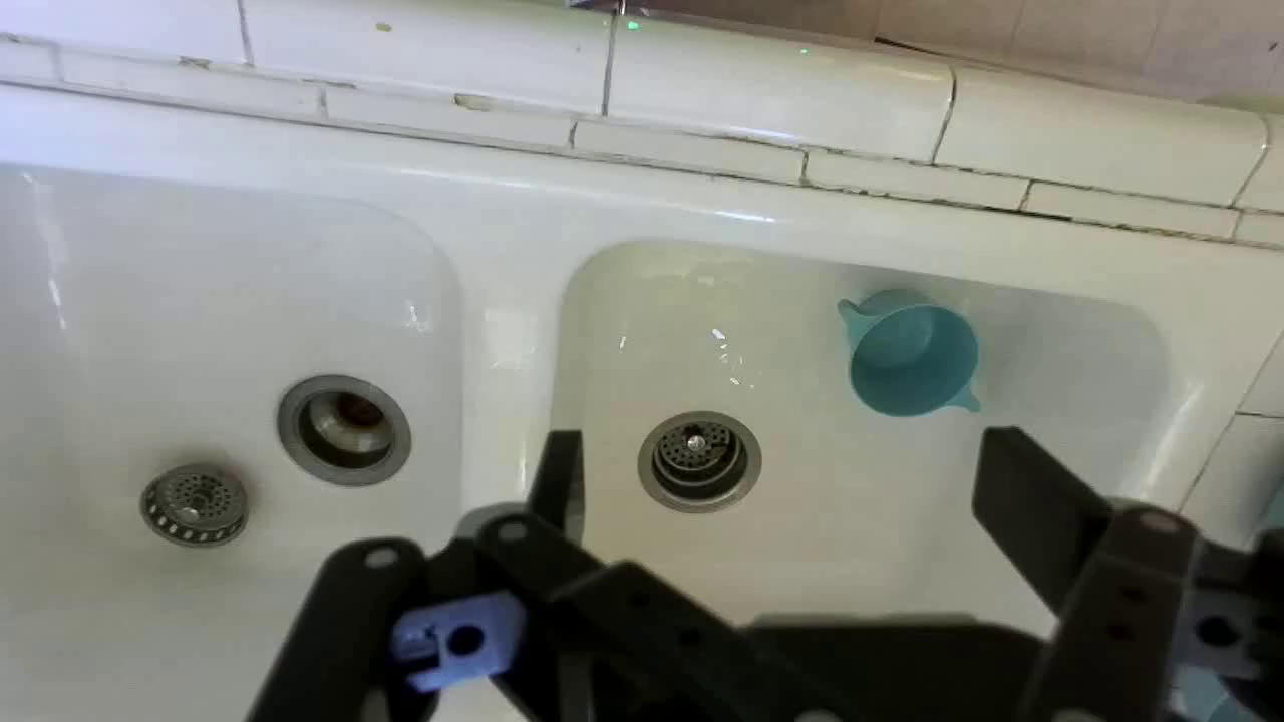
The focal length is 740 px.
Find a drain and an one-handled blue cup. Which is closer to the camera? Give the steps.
Drain: at (702, 454), depth ≈ 66.8 cm
One-handled blue cup: at (911, 339), depth ≈ 60.5 cm
Depths: 60.5 < 66.8
Answer: one-handled blue cup
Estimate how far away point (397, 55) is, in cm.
32.4
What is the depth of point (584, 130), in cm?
34.3
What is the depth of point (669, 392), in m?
0.634
